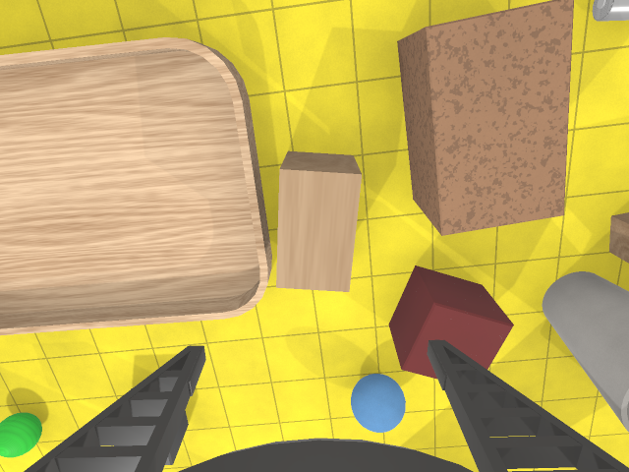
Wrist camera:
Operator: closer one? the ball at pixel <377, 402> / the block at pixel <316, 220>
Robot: the block
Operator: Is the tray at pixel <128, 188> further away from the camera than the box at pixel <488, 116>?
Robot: yes
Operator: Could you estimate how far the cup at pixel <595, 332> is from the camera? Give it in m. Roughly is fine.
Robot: 0.24 m
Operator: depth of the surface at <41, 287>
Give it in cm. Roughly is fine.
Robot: 30 cm
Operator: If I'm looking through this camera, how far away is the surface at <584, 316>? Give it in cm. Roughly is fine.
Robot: 25 cm
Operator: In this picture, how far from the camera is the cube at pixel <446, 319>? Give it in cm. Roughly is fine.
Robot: 24 cm
